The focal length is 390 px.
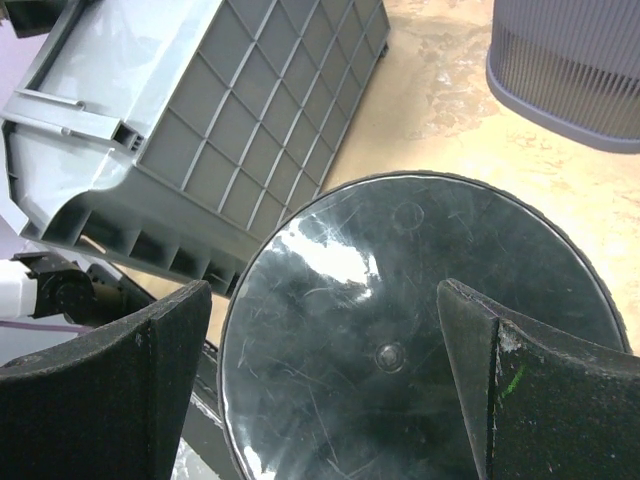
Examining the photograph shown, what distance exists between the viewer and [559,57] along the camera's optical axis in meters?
0.357

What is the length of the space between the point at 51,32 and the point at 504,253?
1.393 feet

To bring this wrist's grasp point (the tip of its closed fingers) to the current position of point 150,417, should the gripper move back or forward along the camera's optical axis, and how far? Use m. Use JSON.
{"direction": "back", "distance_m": 0.051}

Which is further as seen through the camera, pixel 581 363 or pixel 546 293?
pixel 546 293

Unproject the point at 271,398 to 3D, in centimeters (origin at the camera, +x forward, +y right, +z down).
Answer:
(18.6, -2.6, 7.3)

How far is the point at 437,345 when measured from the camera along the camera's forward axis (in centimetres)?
17.1

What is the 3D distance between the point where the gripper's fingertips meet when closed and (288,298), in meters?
0.054

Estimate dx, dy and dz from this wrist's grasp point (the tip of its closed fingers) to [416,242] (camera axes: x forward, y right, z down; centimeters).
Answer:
(3.6, 4.4, -1.7)

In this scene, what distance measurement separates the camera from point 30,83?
337mm

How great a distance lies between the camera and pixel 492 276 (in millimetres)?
170

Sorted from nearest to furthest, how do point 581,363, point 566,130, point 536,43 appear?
point 581,363
point 536,43
point 566,130

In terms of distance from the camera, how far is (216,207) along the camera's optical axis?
36.7 centimetres

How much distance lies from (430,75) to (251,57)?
28.4 centimetres

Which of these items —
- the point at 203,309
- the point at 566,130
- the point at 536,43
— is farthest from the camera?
the point at 566,130

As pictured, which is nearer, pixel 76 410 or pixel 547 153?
pixel 76 410

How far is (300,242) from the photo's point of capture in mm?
205

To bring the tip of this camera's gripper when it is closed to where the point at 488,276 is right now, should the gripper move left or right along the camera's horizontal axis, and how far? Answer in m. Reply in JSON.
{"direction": "right", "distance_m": 0.072}

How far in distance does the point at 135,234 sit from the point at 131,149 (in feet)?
0.338

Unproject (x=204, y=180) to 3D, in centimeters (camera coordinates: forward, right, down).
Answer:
(34.5, -10.8, -5.7)

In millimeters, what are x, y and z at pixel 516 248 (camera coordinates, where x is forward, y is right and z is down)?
(168, 82, 1)

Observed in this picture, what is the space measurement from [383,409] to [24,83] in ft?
1.292

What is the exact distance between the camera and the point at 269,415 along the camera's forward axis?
18.4cm

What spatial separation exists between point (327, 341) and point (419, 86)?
45.1cm

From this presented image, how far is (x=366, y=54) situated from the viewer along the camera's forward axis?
0.520 metres

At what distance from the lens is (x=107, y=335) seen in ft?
0.298

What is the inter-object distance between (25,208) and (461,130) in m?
0.460

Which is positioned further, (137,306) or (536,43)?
(137,306)
